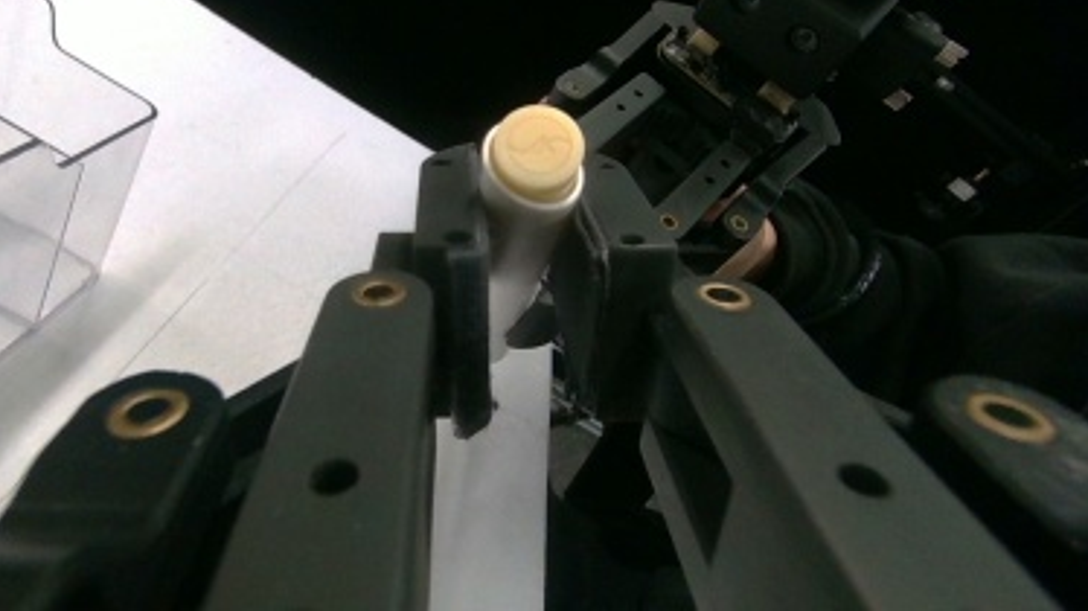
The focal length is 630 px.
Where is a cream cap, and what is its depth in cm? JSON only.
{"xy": [536, 144], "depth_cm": 9.4}
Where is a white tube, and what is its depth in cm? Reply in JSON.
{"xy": [530, 181], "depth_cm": 9.2}
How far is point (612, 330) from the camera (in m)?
0.088
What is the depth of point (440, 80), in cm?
105.2
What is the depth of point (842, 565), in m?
0.046
